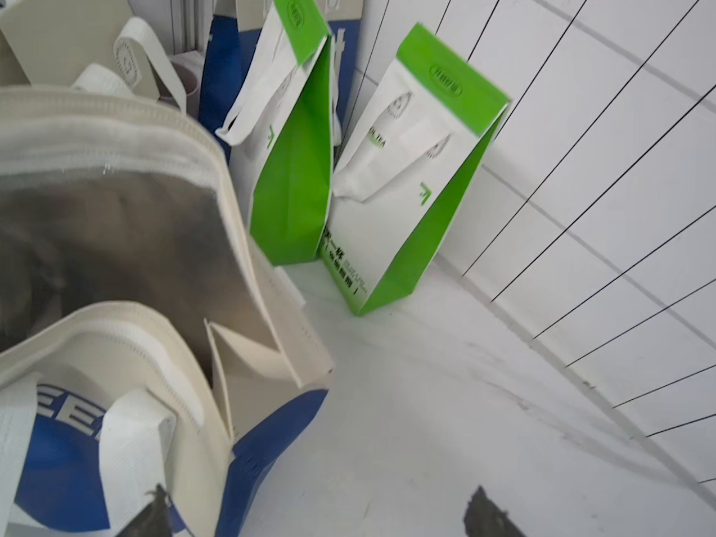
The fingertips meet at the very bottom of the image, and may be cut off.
image from the wrist: is it up or down to get on the bag at pixel x=424, y=129
Answer: up
How far apart sideways are the gripper tips and the bag at pixel x=424, y=129, and in what direction? [millimeters] Number only. Use signs: + is right.
Answer: 88
tcp to the bag at pixel x=424, y=129 along the approach axis, how far
[millimeters] Number only.
Answer: 300
